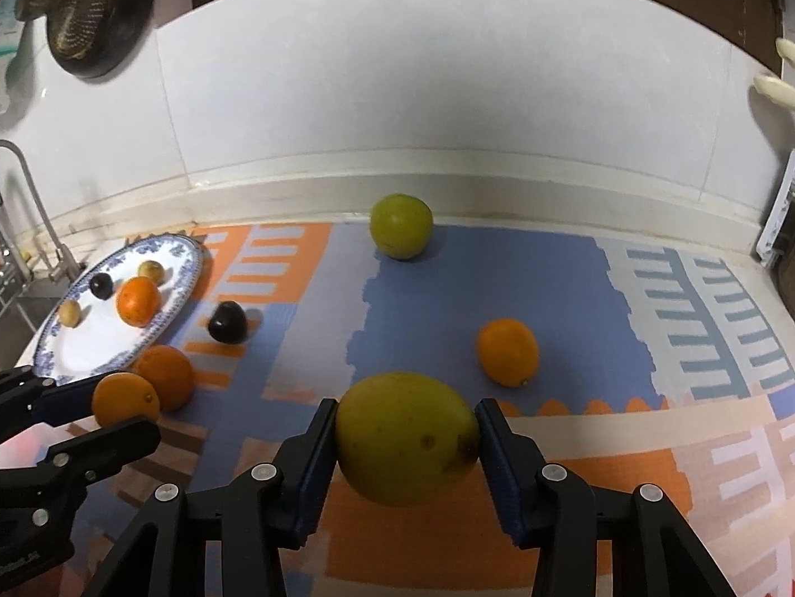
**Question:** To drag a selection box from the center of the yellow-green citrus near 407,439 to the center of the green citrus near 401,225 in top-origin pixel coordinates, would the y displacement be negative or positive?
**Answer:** negative

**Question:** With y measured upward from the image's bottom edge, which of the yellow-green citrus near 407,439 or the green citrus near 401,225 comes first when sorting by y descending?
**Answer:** the green citrus

